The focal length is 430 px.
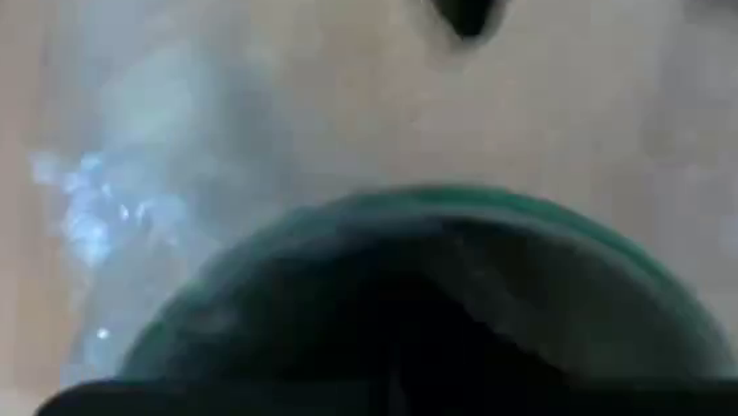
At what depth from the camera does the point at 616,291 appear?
166 mm

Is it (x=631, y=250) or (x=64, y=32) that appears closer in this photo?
(x=64, y=32)

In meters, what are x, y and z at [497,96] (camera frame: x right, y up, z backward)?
(0.045, 0.039, -0.155)

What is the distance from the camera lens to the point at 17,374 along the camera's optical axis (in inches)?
5.42

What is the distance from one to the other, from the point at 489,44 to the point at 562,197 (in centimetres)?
6.1

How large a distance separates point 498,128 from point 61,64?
0.146 meters

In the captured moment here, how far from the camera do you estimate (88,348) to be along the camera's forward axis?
0.141 meters

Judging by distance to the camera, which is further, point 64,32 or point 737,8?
point 737,8

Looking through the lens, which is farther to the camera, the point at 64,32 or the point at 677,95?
the point at 677,95

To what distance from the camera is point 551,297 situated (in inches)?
6.35

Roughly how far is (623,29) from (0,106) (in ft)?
0.697

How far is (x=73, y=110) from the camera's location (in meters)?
0.135

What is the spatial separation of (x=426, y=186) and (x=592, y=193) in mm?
64

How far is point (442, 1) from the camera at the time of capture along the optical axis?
150 millimetres

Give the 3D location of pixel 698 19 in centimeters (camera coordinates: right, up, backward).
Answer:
(12.2, 7.0, -16.4)

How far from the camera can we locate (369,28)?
14.7 cm

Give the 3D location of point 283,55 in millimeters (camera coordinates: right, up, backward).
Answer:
(-28, 50, -144)

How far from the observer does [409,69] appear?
150 millimetres

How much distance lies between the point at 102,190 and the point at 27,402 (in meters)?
0.076

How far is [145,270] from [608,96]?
175 mm

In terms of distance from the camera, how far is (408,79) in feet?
0.493
